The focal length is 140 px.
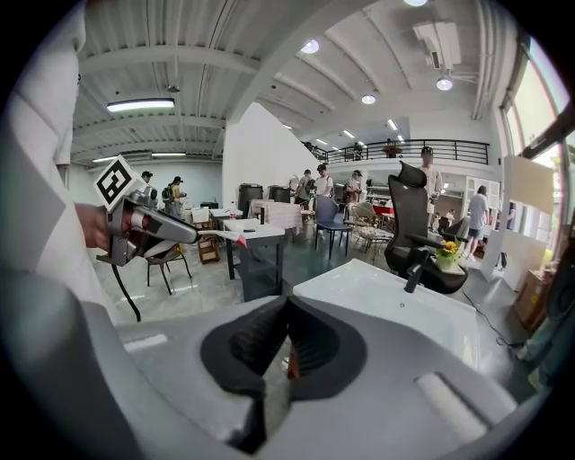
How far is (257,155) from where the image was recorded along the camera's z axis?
3371 millimetres

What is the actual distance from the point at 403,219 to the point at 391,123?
748.7 centimetres

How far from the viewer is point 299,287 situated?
45.4cm

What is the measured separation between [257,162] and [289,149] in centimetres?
143.7

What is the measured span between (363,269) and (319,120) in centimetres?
870.0

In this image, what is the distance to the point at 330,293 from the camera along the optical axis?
429mm

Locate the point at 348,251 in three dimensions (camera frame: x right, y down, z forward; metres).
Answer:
(0.934, 0.338, 2.037)

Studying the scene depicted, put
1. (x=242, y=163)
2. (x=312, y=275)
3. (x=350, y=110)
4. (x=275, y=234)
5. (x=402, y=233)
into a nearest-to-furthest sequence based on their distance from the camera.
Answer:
1. (x=402, y=233)
2. (x=275, y=234)
3. (x=312, y=275)
4. (x=242, y=163)
5. (x=350, y=110)

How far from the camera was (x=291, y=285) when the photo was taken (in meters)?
1.214

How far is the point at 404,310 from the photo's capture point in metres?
0.322

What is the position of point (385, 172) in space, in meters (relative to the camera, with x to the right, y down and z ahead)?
(4.328, -2.590, 5.056)

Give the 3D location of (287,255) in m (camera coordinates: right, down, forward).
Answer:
(-0.029, 0.356, 1.844)

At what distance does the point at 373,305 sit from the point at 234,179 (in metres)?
3.067

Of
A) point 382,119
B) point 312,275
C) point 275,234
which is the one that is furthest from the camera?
point 382,119

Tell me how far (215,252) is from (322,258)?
1.727 m

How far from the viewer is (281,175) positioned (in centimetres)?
413.7

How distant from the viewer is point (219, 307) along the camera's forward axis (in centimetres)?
119.4

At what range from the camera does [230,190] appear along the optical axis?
8.910 feet

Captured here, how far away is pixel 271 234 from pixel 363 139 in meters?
7.865

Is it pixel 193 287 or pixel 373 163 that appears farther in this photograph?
pixel 373 163

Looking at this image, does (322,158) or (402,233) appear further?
(322,158)

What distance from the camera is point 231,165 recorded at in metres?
2.595

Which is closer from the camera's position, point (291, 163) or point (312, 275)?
point (312, 275)
